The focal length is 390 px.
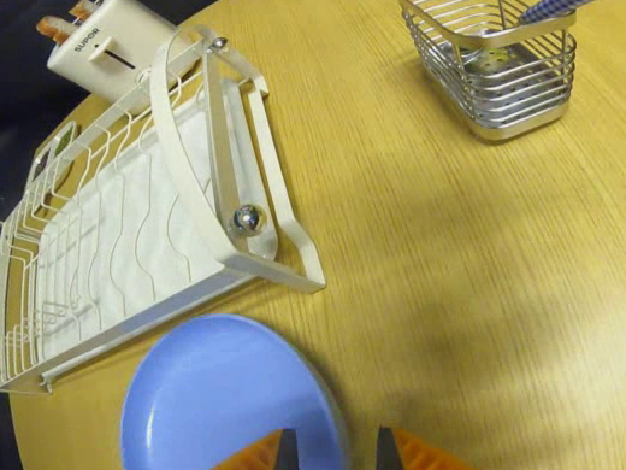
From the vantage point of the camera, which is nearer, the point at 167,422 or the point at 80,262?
the point at 167,422

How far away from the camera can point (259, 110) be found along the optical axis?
32.7 centimetres

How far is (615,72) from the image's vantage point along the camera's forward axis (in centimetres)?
19.9

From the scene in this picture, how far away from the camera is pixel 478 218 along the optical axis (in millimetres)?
214

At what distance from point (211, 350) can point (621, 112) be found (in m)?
0.332

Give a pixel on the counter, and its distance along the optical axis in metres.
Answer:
[579, 229], 0.181 metres

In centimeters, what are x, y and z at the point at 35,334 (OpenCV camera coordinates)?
(-37.8, 13.7, 42.1)

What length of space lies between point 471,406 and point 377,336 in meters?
0.070

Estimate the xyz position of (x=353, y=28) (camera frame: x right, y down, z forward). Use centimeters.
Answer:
(3.6, -23.9, 34.4)

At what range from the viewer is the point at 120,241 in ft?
1.204

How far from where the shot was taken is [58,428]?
1.173ft

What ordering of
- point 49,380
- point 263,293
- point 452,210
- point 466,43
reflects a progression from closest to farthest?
point 466,43 < point 452,210 < point 263,293 < point 49,380

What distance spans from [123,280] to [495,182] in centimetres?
32.6

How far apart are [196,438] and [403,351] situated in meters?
0.162

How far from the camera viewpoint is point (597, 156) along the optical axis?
0.620 ft

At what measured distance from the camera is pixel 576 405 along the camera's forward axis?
14.6 cm

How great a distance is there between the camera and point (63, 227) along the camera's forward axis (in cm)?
46.2

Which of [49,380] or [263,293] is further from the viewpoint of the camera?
[49,380]
